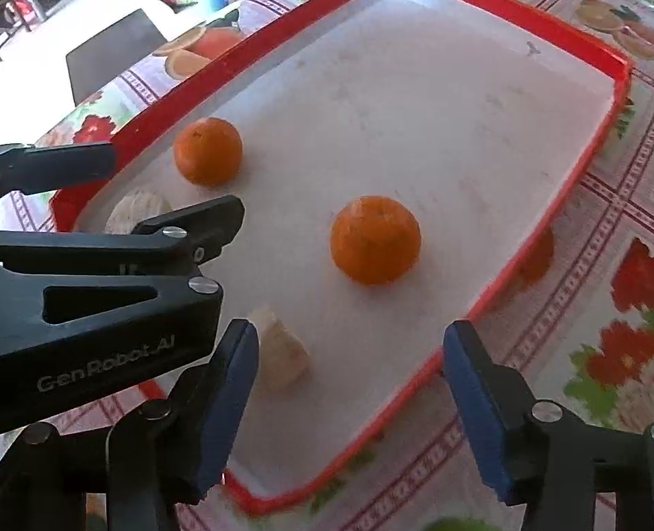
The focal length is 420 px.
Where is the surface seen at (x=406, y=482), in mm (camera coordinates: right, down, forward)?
(29, 83, 144)

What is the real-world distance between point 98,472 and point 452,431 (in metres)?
0.125

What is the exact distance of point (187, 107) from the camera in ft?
0.764

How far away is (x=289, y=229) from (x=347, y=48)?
140 mm

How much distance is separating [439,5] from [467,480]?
0.296 meters

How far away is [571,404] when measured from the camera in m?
0.143

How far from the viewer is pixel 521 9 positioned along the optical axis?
0.213 meters

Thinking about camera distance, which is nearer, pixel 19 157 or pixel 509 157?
pixel 19 157

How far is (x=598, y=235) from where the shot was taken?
171 millimetres

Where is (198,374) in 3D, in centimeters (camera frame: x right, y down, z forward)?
(-2.9, 2.5, 9.2)

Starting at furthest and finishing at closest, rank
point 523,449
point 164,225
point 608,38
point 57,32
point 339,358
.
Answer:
point 57,32 > point 608,38 > point 339,358 > point 164,225 > point 523,449

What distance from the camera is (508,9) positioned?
221 mm

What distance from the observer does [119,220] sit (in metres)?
0.182

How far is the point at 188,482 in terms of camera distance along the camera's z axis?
67 millimetres

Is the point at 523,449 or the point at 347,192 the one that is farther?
the point at 347,192

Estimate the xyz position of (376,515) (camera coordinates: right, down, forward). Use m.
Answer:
(0.017, 0.096, 0.139)

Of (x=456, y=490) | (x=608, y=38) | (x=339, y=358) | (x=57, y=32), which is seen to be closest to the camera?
(x=456, y=490)

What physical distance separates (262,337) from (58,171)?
10.9cm

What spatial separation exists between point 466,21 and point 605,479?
286 mm

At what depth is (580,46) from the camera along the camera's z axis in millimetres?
198

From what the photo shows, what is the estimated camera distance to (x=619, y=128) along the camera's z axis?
0.634 ft

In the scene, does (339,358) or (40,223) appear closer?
(339,358)

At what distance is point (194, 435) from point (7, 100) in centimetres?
271.2
